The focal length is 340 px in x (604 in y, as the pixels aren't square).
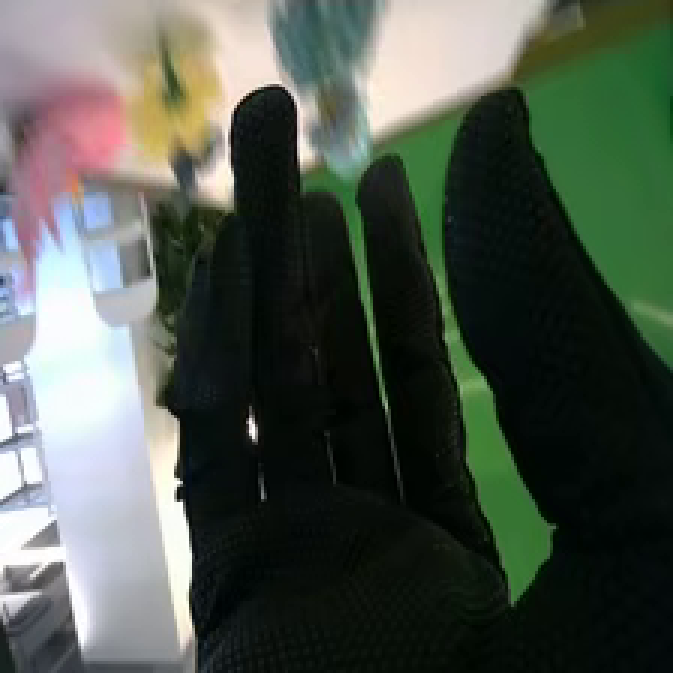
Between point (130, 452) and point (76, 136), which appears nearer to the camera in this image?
point (76, 136)

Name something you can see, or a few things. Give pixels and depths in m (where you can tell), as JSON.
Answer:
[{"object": "yellow flower", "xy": [172, 91], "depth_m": 0.151}, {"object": "pink flower", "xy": [76, 133], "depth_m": 0.159}, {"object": "blue-green flower", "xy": [328, 46]}]

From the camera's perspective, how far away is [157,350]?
2.84 meters

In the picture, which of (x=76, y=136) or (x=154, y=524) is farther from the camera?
(x=154, y=524)

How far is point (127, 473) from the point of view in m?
2.71

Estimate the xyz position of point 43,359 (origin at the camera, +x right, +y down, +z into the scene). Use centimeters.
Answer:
(-235.4, 11.2, 267.2)

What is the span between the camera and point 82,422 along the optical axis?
2.69 metres

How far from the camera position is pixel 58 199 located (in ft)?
0.52

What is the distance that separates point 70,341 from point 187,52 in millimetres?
3215

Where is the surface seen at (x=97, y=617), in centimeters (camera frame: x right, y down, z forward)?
(-206.4, 136.0, 286.5)

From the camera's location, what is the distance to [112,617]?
9.353 feet

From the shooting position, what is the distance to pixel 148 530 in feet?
9.00

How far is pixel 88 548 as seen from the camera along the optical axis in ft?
9.22

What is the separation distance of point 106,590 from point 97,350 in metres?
1.17

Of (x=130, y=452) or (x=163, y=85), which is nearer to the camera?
(x=163, y=85)

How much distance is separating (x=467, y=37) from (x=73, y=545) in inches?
143.75

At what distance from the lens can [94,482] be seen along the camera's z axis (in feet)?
9.00

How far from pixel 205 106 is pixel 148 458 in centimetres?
298.0
